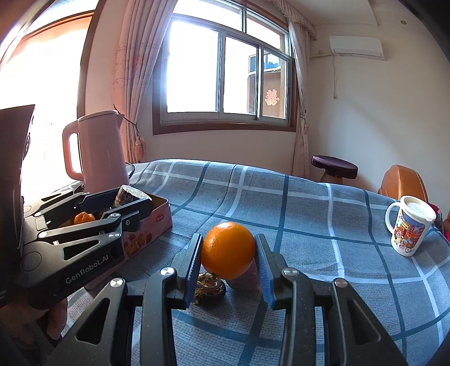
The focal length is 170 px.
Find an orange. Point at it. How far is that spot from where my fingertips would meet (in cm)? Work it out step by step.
Where the fingertips would meet: at (228, 241), depth ~ 12.9 cm
Orange: at (228, 244), depth ~ 10.2 cm
Ahead = object depth - fingertip depth = 10.2 - 12.9 = -2.7 cm
Right of the fingertips ~ 0.0 cm
Down from the fingertips ~ -0.6 cm
Distance = sqrt(ahead**2 + right**2 + down**2) = sqrt((-2.7)**2 + 0.0**2 + (-0.6)**2) = 2.8 cm
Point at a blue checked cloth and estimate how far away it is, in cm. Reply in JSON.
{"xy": [330, 231], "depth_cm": 28.9}
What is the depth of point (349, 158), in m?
1.907
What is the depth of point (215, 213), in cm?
34.9
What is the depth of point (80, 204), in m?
0.121
